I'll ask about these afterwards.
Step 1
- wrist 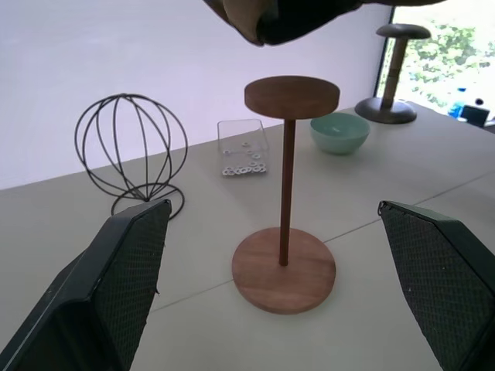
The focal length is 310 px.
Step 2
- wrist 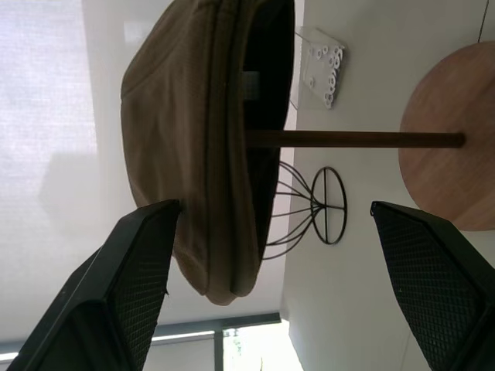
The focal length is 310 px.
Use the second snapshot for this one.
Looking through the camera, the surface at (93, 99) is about 63.5cm away.
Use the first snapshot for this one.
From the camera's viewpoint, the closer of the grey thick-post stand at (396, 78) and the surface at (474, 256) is the surface at (474, 256).
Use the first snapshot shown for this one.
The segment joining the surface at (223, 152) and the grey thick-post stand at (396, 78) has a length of 47.3cm.
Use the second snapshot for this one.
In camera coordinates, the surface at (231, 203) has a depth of 9.6cm.
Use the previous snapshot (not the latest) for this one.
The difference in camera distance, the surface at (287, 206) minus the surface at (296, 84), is 6.5cm.
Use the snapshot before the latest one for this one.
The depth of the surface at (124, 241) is 6.9cm.
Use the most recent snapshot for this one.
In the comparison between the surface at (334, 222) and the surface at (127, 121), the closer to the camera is the surface at (127, 121).
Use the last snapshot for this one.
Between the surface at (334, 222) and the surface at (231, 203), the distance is 39.2cm.
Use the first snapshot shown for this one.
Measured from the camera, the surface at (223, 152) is 64.5cm away.
